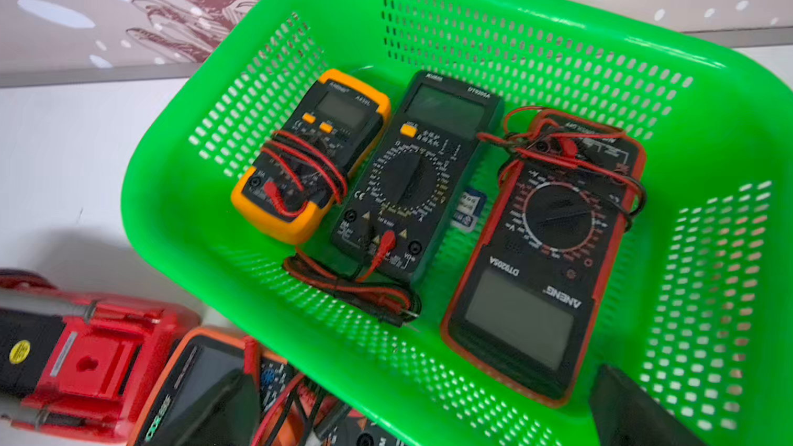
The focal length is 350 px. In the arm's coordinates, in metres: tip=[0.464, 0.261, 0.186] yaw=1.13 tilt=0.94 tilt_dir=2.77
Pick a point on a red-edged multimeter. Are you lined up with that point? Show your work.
Red-edged multimeter: at (522, 311)
Going straight down, the gripper lands at: (439, 382)
Offset right in the image ≈ 0.052 m
Offset up in the image ≈ 0.038 m
Image right, in the arm's axes = (cos(yaw), sin(yaw)) = (cos(1.13), sin(1.13)) = (0.427, 0.904)
Image up, in the arm's axes = (-sin(yaw), cos(yaw)) = (-0.904, 0.427)
Move = offset right × image right + offset up × image up = 0.052 × (0.427, 0.904) + 0.038 × (-0.904, 0.427) = (-0.012, 0.063) m
Target = tip + move = (0.464, 0.261) + (-0.012, 0.063) = (0.452, 0.324) m
Distance to move = √((-0.012)² + 0.063²) = 0.064 m
Lined up (within 0.02 m)? 0.064 ≥ 0.02, so no
